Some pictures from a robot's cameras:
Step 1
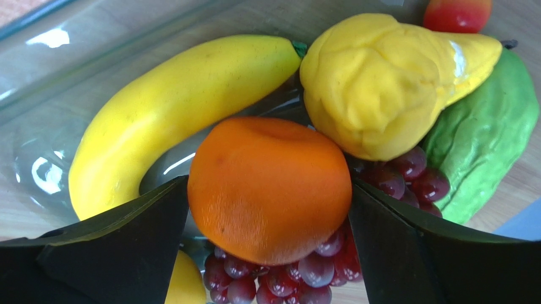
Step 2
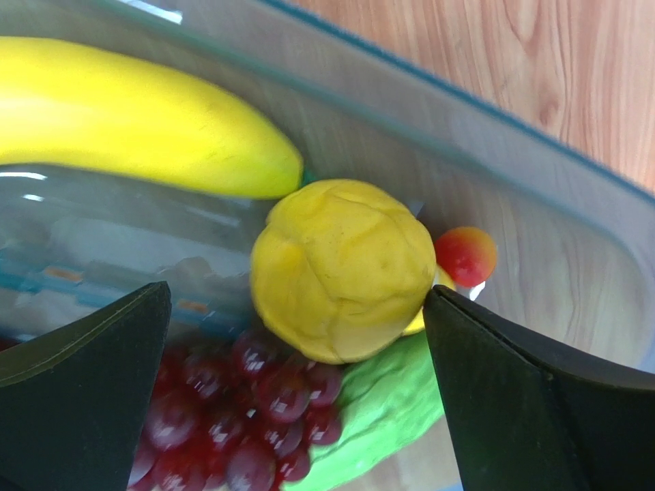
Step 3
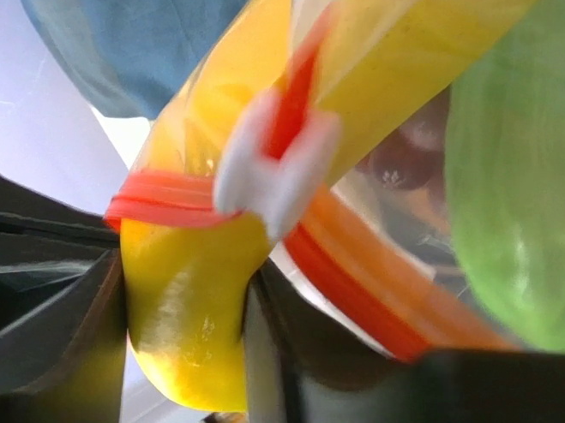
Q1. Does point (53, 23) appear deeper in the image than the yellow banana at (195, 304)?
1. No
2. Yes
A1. 2.

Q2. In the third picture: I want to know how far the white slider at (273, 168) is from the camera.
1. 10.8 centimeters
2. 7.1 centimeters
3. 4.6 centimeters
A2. 1.

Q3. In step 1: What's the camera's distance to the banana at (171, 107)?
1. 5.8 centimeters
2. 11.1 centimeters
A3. 2.

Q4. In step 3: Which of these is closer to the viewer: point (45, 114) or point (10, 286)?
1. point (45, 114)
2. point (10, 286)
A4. 2.

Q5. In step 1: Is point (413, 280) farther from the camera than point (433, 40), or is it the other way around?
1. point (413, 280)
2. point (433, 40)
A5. 2.

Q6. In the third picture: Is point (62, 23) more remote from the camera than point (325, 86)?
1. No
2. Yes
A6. 2.

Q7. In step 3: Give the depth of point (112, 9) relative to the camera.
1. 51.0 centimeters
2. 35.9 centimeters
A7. 2.

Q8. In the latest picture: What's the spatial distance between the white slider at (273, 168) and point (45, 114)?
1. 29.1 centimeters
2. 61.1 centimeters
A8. 2.

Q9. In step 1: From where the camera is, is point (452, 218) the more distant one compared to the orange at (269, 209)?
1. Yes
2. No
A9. 1.

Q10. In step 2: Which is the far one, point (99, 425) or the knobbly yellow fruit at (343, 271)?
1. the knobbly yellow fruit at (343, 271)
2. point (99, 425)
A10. 1.

